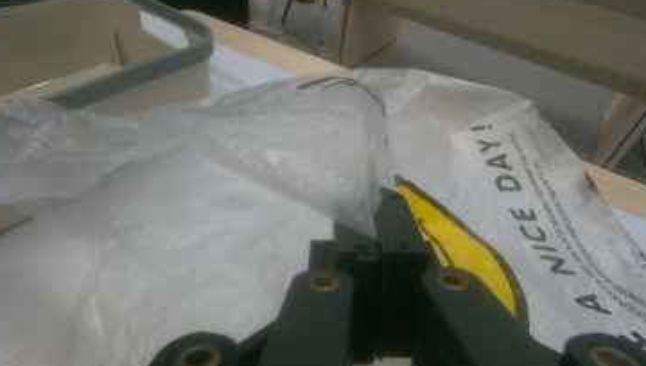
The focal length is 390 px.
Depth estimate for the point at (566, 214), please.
Its depth is about 9.1 inches.
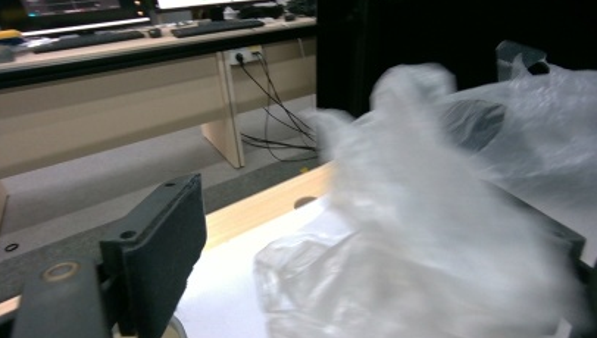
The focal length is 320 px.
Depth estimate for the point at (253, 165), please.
Its depth is about 76.6 inches.
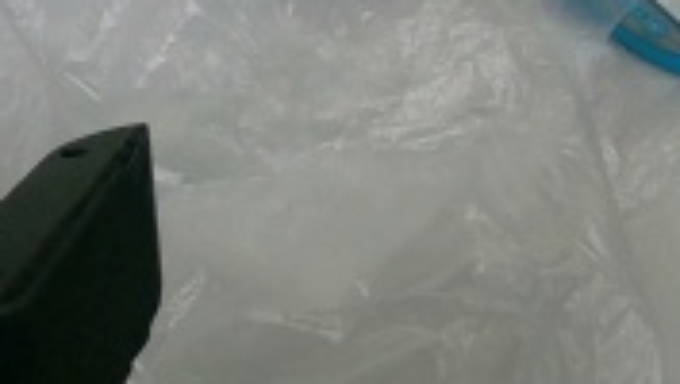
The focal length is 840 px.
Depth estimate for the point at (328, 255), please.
Its depth is about 7.7 inches.
